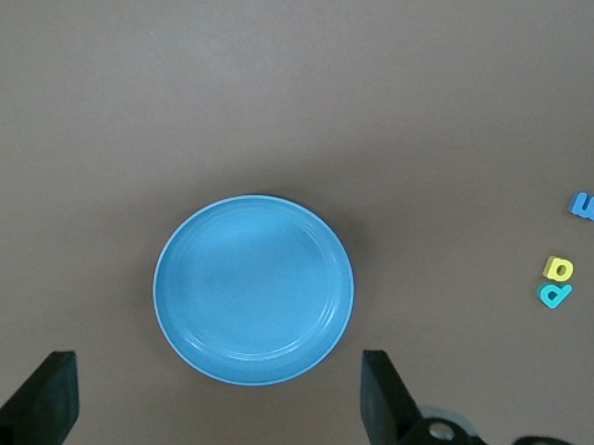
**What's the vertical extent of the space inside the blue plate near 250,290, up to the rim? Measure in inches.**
0.8 inches

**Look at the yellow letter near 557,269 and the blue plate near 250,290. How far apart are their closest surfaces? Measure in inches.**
8.2 inches

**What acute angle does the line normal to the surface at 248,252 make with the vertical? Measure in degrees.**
0°

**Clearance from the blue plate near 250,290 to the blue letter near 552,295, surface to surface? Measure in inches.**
8.0 inches

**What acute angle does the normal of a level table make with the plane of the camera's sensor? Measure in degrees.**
75°

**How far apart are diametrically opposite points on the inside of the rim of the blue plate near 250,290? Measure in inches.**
7.3 inches

